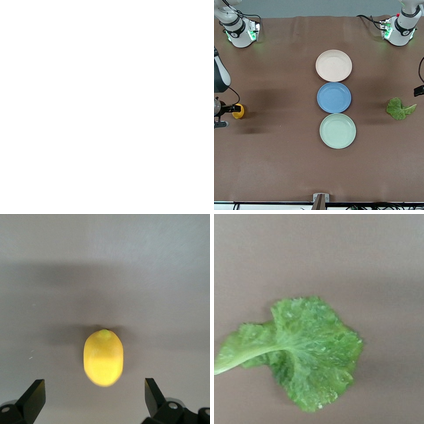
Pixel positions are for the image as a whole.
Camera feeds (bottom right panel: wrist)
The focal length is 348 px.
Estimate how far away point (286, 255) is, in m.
0.378
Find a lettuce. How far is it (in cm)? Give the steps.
Pixel: (305, 350)
Opposite edges: (240, 326), (352, 370)
Size in the image = √((352 − 240)² + (370 − 326)²) = 120 px
Real size ≈ 14.1 cm
Depth = focal length × real size / size in the image = 348 × 14.1 / 120 = 40.9 cm
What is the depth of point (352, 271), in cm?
38.7
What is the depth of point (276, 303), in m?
0.390
